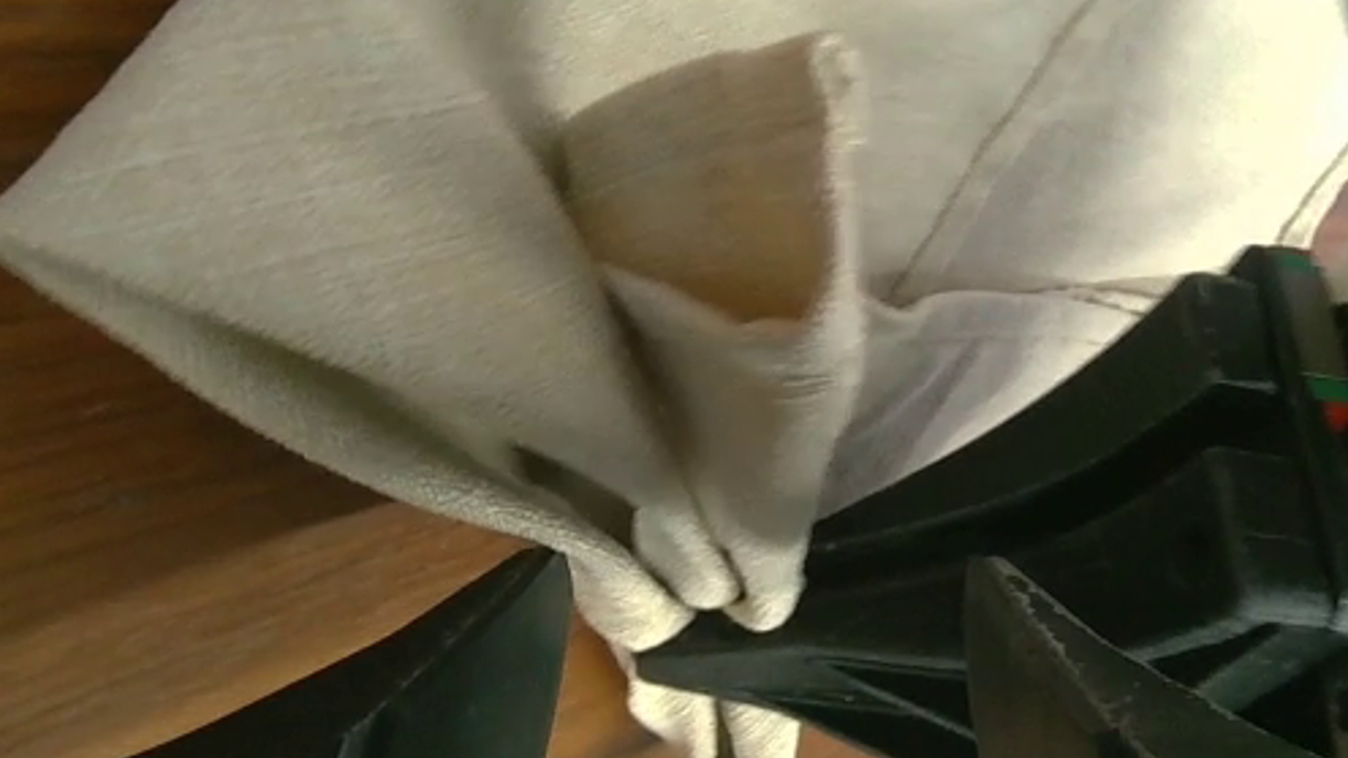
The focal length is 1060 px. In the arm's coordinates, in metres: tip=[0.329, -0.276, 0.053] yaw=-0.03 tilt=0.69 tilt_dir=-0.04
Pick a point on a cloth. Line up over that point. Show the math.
Cloth: at (577, 88)
Going straight down, the gripper lands at: (699, 500)
Gap right in the picture ~ 0.002 m
Gap up in the picture ~ 0.057 m
Picture right, in the arm's axes = (cos(yaw), sin(yaw)) = (cos(-0.03), sin(-0.03)) = (1.000, -0.030)
Picture up, in the arm's axes = (-sin(yaw), cos(yaw)) = (0.030, 1.000)
Move = gap right * picture right + gap up * picture up = 0.002 * (1.000, -0.030) + 0.057 * (0.030, 1.000) = (0.004, 0.057) m
Goal = tip + move = (0.329, -0.276) + (0.004, 0.057) = (0.333, -0.219) m
Length of the move = sqrt(0.004**2 + 0.057**2) = 0.057 m
Lined up before moving (within 0.02 m)? 0.057 >= 0.02, so no
